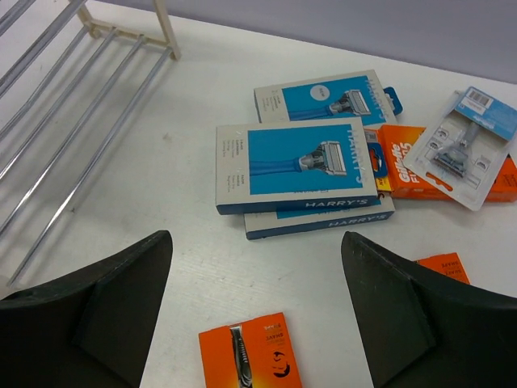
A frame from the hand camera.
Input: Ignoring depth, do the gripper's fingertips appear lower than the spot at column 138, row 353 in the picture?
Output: No.
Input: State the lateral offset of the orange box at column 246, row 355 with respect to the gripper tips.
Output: 0.8 cm to the left.
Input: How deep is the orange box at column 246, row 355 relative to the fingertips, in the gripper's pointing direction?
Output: 0.6 cm.
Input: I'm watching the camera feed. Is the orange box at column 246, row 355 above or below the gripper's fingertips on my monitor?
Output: Below.
